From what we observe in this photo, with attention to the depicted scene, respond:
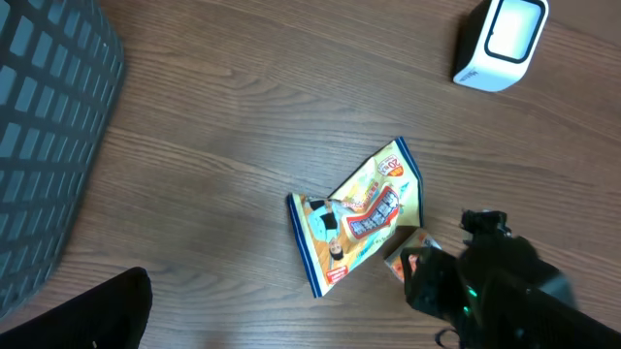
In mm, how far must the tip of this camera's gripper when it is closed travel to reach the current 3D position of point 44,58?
299

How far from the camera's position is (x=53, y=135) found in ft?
0.98

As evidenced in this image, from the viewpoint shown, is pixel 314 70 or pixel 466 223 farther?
pixel 314 70

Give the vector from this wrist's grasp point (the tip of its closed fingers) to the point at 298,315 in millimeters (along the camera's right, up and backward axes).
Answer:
(-19, -167, -355)

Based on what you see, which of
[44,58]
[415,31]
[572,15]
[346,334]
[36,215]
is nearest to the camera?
[44,58]

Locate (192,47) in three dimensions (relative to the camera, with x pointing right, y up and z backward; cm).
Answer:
(-16.8, 18.0, -43.9)

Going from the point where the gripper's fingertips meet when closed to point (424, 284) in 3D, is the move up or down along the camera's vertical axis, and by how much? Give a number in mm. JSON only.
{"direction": "down", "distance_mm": 82}

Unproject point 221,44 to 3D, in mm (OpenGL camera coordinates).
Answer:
(-129, 187, -446)

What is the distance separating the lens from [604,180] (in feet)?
1.80

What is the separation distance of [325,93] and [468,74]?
21.8 cm

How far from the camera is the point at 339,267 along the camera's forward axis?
389 millimetres

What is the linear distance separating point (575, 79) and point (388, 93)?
35.0cm

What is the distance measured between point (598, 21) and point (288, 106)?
0.58 metres

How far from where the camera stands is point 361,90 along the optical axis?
1.571ft

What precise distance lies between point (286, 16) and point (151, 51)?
0.20 m

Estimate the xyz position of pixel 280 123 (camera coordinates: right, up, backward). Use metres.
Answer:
(-0.045, 0.075, -0.456)

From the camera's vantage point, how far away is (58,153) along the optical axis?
1.039 ft

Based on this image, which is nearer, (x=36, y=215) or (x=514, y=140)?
(x=36, y=215)

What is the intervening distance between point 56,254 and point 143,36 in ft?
1.00

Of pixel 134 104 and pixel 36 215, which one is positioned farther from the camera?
pixel 134 104

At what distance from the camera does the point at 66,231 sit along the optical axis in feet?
1.28

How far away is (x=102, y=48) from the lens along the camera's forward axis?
0.34 metres

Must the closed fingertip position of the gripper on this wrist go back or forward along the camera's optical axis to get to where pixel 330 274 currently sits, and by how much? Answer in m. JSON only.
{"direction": "forward", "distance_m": 0.294}

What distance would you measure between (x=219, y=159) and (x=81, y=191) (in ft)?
0.58

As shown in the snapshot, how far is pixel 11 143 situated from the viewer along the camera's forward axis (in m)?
0.25

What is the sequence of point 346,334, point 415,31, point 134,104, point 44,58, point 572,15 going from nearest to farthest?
point 44,58 → point 134,104 → point 346,334 → point 415,31 → point 572,15

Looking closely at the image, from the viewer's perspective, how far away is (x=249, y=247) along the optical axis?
443mm
